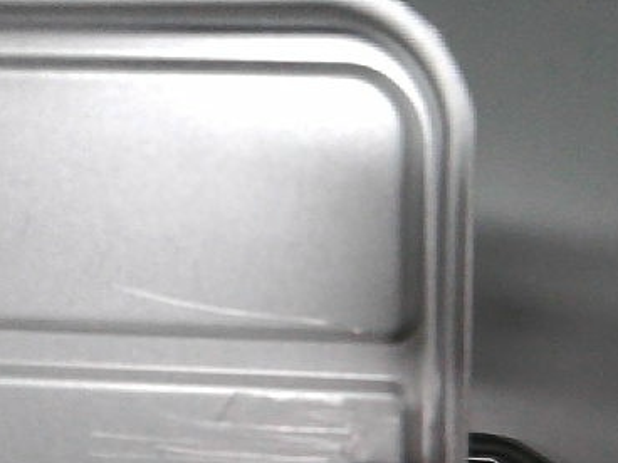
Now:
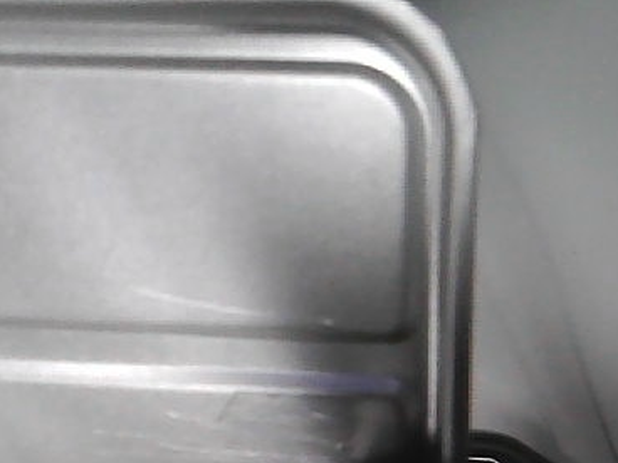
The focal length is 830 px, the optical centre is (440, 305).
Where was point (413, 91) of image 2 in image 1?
[412, 91]
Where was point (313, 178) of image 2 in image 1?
[313, 177]
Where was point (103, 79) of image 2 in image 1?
[106, 80]
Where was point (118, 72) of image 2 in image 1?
[121, 73]
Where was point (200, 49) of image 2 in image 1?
[202, 50]
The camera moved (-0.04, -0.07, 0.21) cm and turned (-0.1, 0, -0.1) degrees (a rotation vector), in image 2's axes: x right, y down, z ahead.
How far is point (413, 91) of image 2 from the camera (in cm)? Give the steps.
Same point in image 1: (412, 91)
Lens distortion: small
Without the rotation = (412, 91) rotated by (0.1, 0, 0.1) degrees = (412, 89)
Disparity in y = 89 - 91 = -2 px, too small to triangulate
Estimated depth ≈ 11.0 cm
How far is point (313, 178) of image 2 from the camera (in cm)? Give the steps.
Same point in image 1: (313, 177)
Lens distortion: small
Without the rotation = (313, 177) rotated by (0.1, 0, 0.1) degrees = (313, 175)
Disparity in y = 175 - 178 = -3 px, too small to triangulate
Estimated depth ≈ 11.6 cm
